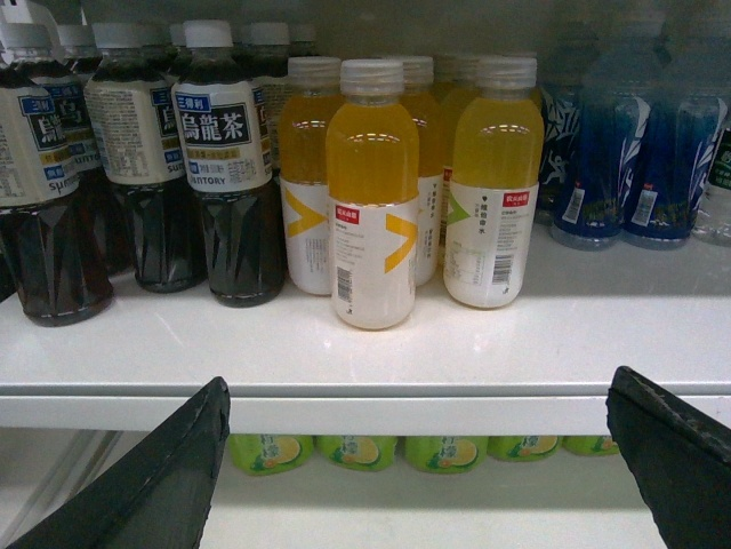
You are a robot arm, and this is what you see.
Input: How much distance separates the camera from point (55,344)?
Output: 336 mm.
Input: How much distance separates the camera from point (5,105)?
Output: 284 mm.
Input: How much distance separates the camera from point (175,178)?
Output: 361 mm.
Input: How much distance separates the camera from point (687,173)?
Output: 443 mm.
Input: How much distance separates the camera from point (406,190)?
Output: 302 mm.
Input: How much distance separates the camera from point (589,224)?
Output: 463 mm.
